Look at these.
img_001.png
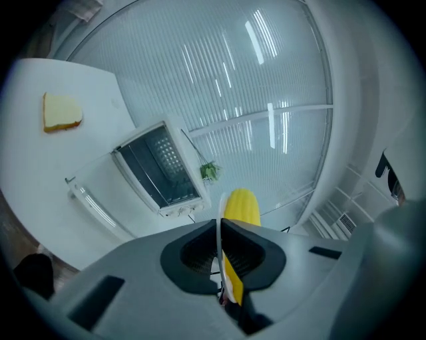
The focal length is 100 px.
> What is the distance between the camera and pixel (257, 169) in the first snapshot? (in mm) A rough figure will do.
765 mm
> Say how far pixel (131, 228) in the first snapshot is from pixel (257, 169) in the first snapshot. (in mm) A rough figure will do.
839 mm
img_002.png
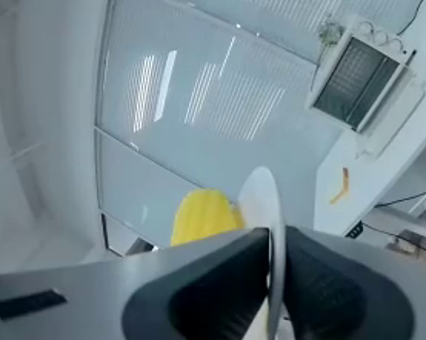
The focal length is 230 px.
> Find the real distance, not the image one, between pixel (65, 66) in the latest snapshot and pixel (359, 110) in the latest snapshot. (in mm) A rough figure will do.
2081 mm
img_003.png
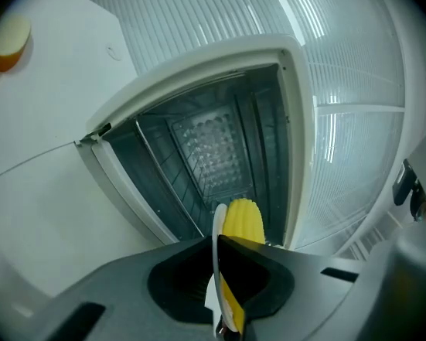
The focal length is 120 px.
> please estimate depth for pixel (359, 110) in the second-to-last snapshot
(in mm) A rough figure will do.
783 mm
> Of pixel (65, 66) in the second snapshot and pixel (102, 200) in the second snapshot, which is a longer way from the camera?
pixel (102, 200) in the second snapshot
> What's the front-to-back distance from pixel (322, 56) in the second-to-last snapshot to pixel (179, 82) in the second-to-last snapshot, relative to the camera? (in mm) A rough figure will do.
450 mm
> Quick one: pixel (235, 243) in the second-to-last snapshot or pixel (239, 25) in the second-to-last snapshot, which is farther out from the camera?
pixel (239, 25) in the second-to-last snapshot
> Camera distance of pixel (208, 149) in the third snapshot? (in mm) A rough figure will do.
384 mm
